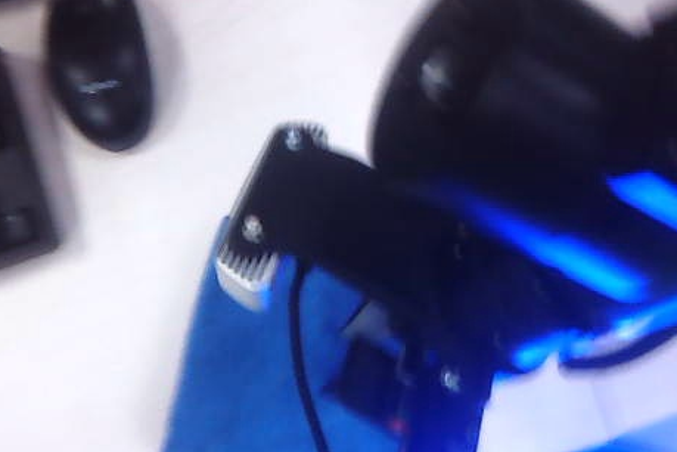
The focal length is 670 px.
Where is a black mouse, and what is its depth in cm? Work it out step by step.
Pixel: (98, 55)
Endpoints: (49, 76), (147, 58)
Span in the image = √((147 - 49)² + (76 - 58)²) = 100 px
Actual span ≈ 5.8 cm
Depth = focal length · actual span / span in the image = 670 · 5.8 / 100 = 38.9 cm
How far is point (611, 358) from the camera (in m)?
0.23
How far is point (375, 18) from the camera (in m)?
0.44
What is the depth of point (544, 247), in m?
0.16
